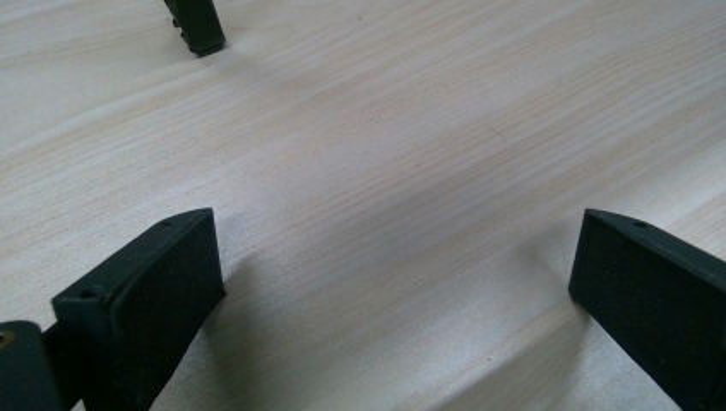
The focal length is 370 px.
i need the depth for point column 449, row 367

0.091 m

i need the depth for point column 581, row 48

0.138 m

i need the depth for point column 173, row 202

0.110 m

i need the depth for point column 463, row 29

0.142 m

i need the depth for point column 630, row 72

0.133 m

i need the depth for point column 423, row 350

0.093 m

